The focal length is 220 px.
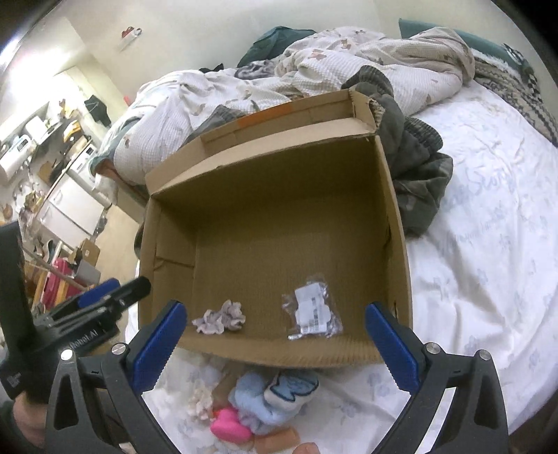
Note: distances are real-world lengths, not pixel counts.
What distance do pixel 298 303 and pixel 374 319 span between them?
5.80 inches

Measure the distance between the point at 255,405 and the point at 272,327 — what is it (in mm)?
102

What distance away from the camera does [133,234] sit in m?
1.459

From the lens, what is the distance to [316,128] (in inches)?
9.63

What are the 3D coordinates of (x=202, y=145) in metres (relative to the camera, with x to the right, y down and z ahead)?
(-0.147, -0.189, 0.371)

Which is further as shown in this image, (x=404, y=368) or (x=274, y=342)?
(x=274, y=342)

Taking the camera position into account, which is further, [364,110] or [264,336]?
[264,336]

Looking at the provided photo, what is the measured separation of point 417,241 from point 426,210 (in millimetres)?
43

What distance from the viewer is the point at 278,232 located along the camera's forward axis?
0.922ft

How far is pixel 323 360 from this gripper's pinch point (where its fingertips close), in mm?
63

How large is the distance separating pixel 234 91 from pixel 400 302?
774 mm

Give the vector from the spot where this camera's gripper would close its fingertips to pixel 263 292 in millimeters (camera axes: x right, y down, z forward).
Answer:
(-19, 27, 137)

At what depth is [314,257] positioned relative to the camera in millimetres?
255

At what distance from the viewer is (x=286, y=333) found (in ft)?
0.767

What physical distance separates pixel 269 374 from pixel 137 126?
650mm

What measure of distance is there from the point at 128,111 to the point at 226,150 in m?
0.700

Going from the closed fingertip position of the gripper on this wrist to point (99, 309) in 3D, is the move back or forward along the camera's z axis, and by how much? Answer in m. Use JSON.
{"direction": "back", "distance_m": 0.028}

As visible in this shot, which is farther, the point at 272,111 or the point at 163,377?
the point at 272,111

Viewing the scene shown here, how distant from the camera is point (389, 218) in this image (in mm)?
162

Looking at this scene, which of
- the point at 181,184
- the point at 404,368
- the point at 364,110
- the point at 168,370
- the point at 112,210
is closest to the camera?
the point at 404,368

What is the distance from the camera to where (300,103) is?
0.298m

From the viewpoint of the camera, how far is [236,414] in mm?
185

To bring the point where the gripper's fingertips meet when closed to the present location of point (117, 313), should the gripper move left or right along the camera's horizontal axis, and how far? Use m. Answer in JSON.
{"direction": "left", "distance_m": 0.121}

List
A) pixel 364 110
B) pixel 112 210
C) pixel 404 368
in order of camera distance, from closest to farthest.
pixel 404 368 → pixel 364 110 → pixel 112 210

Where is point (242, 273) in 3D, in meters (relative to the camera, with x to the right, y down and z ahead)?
(-0.047, 0.042, 0.285)

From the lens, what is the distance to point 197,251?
327 mm

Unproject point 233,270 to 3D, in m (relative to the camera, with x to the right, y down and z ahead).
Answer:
(-0.061, 0.039, 0.293)
